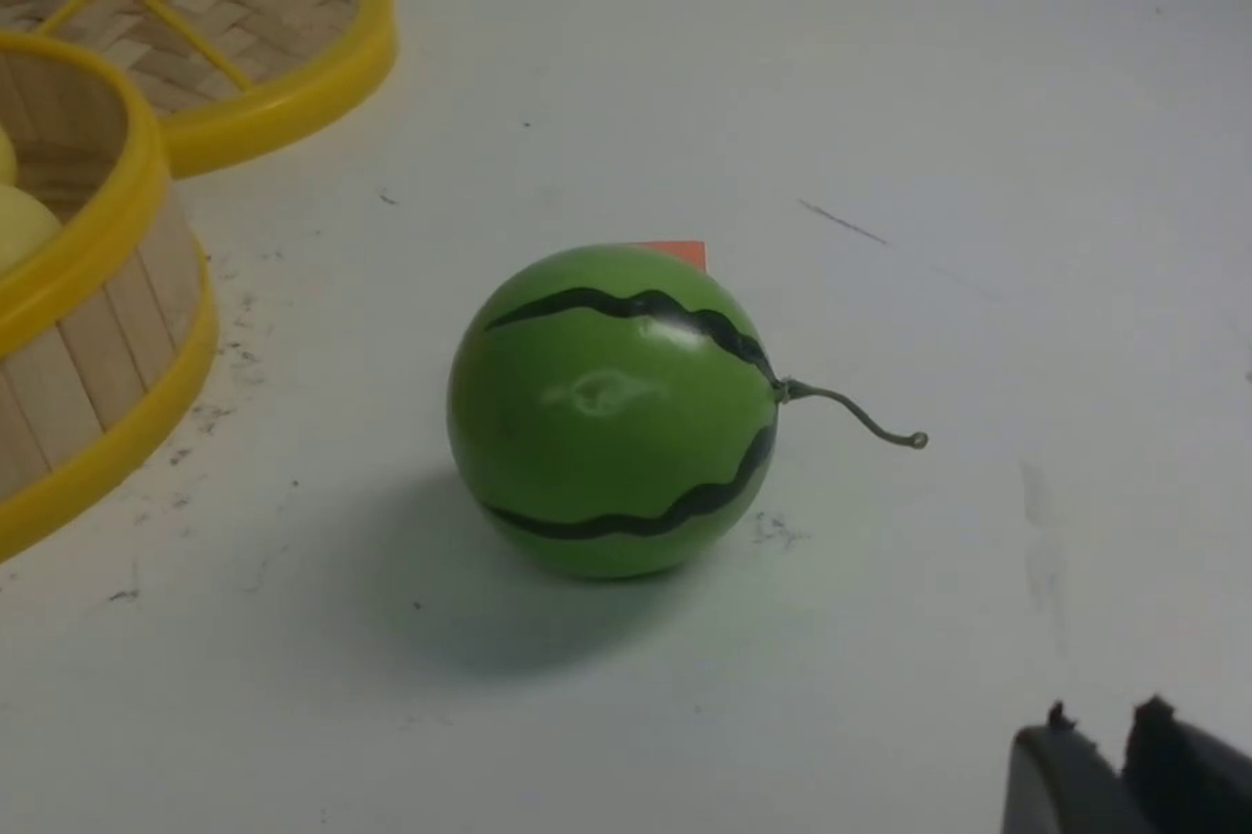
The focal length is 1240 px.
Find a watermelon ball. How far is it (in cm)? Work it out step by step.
Pixel: (610, 412)
Edges: (590, 245), (729, 528)
Apparent span = sqrt((729 - 590)^2 + (528 - 245)^2) = 315 px
Physical span ≈ 6.9 cm
Distance = focal length * physical span / apparent span = 1240 * 6.9 / 315 = 27.2 cm
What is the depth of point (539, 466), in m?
0.263
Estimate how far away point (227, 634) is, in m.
0.300
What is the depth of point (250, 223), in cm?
45.5
